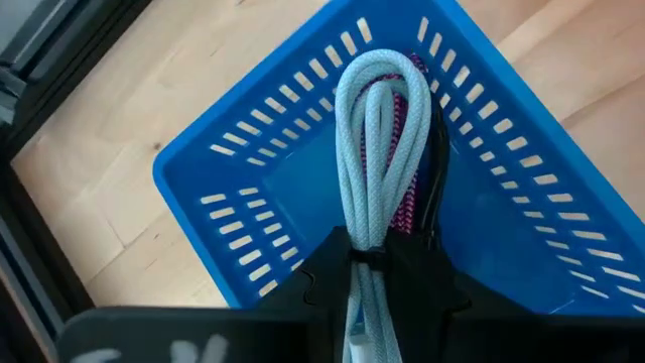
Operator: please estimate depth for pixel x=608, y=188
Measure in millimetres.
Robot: Along the camera's viewing axis, pixel x=608, y=188 is 85 millimetres out.
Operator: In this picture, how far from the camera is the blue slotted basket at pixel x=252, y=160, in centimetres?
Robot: Looking through the camera, the blue slotted basket at pixel x=252, y=160 is about 15.2 centimetres away.
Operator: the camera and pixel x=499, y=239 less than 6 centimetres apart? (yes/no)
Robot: no
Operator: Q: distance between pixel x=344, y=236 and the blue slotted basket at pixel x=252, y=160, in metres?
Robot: Measured in 3D, the distance from pixel x=344, y=236 to the blue slotted basket at pixel x=252, y=160 is 0.073 metres.
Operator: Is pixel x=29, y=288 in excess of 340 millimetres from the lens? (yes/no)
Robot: no
